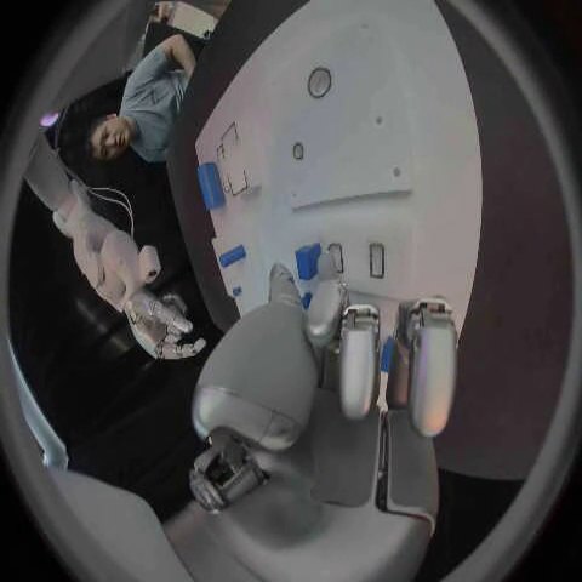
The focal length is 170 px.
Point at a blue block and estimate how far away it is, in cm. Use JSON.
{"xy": [209, 178], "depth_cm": 20.4}
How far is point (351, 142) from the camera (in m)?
0.094
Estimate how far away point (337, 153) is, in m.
0.104
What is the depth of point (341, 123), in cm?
9.2
